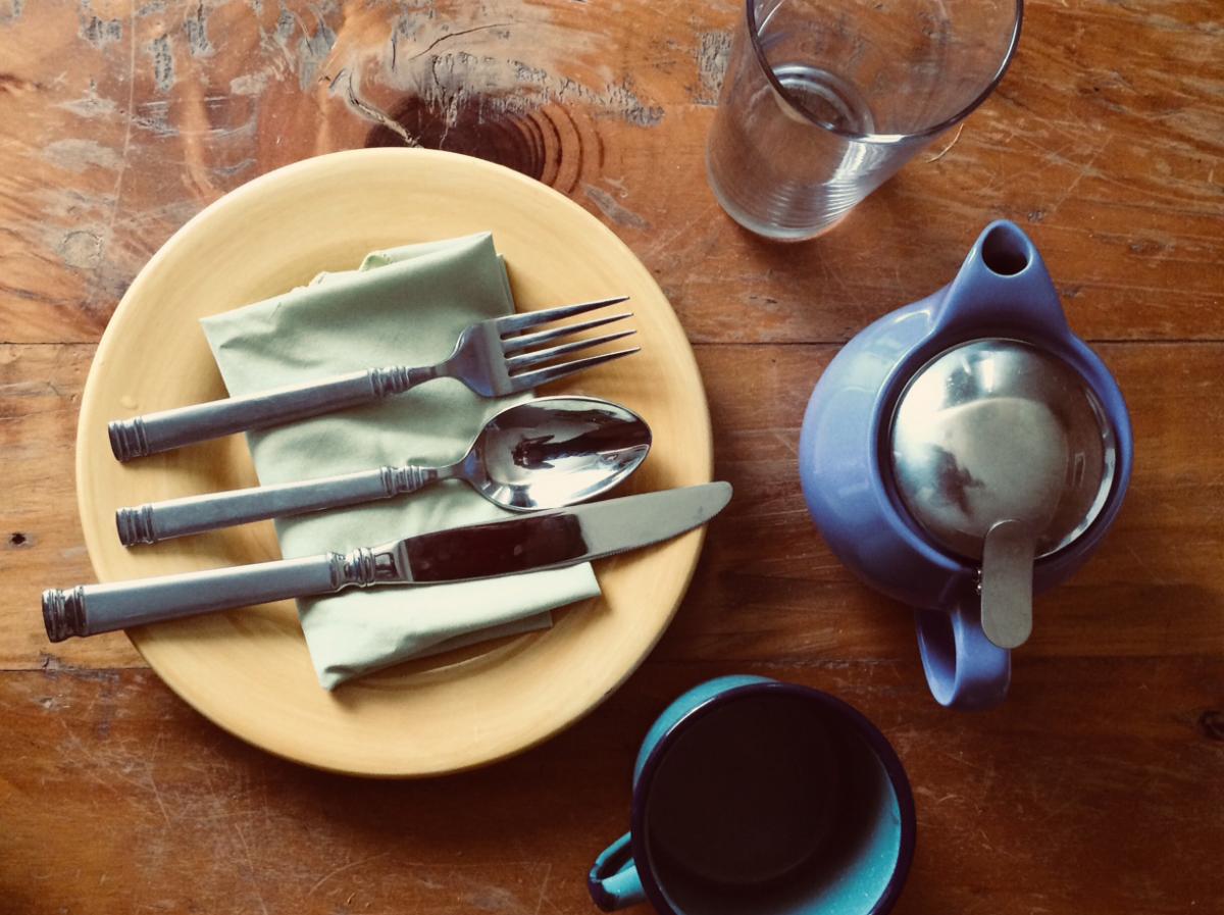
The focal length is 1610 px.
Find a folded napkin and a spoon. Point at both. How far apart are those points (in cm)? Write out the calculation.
Folded napkin: pixel (378, 436), depth: about 56.8 cm
Spoon: pixel (490, 466), depth: about 56.7 cm
Offset across the image: about 4.1 cm
Depth offset = 56.8 - 56.7 = 0.1 cm
Straight-line distance = sqrt(offset across the image^2 + depth offset^2) = sqrt(4.1^2 + 0.1^2) = 4.1 cm
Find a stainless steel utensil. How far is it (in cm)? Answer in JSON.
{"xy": [391, 560], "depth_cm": 55.5}
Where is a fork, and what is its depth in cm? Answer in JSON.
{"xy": [470, 366], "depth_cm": 56.7}
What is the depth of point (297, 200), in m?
0.570
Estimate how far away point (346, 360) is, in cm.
56.7
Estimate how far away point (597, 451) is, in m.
0.569
